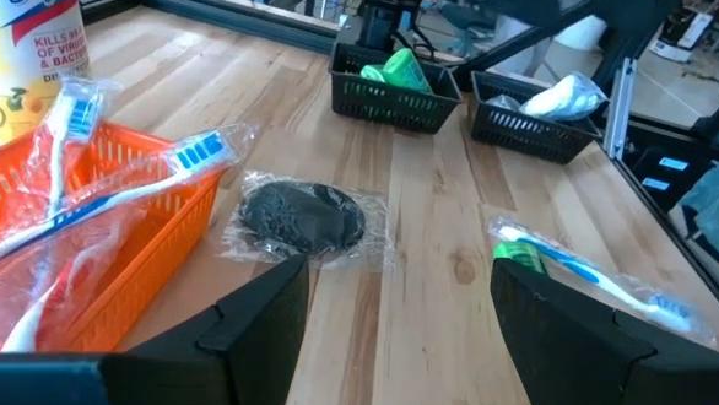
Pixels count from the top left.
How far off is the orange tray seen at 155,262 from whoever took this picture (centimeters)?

20.9

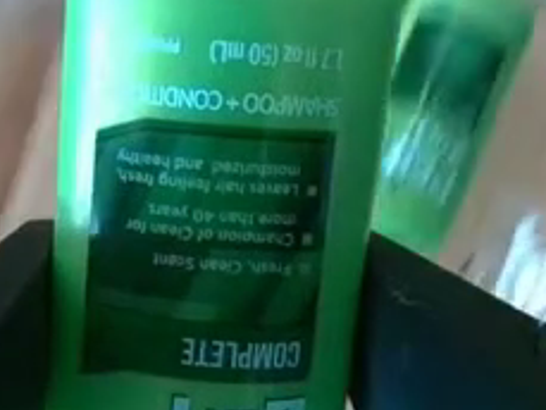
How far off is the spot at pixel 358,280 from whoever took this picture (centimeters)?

9.3

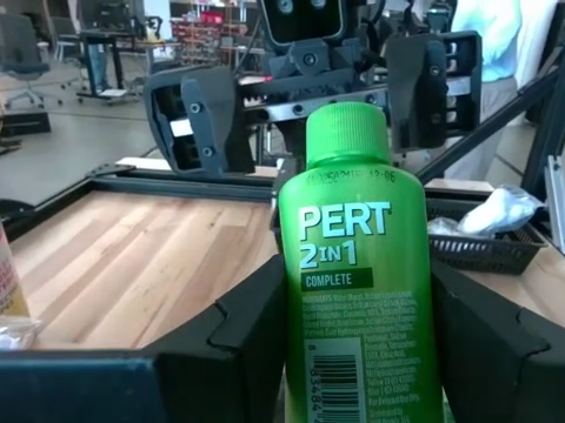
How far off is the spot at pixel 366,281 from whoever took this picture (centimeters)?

8.5

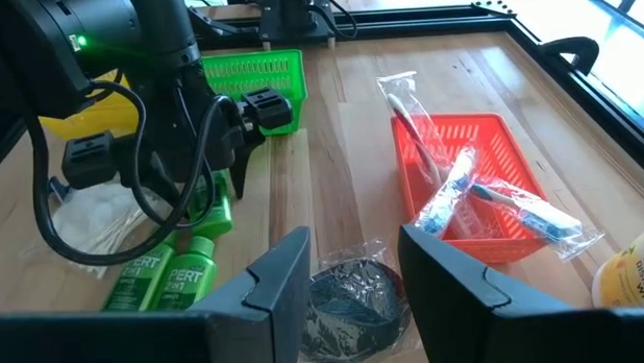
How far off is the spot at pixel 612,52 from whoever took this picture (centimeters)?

210.6

